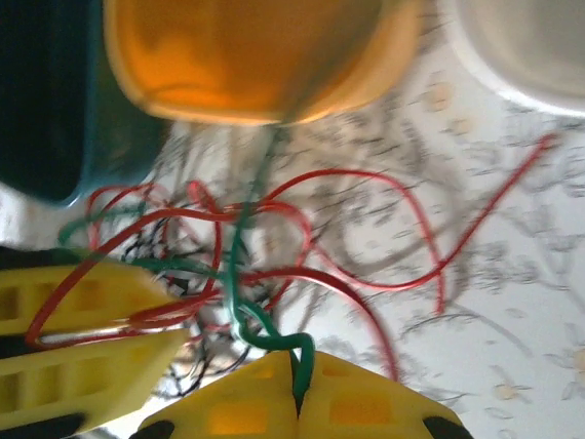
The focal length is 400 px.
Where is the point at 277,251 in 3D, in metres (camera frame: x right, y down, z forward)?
(-0.010, 0.021, 0.257)

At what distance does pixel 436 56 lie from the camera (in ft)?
0.634

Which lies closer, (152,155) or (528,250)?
(528,250)

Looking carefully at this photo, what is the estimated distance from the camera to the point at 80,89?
0.335 meters

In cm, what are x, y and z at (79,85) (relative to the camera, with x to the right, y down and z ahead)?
(-17.9, -11.3, 33.5)

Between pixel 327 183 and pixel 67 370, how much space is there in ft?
0.517

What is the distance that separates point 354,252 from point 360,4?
132 mm

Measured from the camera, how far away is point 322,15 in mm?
217

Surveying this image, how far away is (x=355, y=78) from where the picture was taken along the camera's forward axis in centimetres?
14.8

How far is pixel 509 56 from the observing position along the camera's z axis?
173 millimetres

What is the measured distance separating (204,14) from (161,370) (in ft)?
0.713

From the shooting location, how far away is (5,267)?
0.417 ft

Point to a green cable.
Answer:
(234, 273)

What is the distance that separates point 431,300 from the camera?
21.0 centimetres

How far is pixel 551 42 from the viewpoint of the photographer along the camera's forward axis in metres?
0.166

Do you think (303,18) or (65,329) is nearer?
(65,329)

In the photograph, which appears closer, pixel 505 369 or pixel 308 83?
pixel 505 369

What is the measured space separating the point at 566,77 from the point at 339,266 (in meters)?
0.141
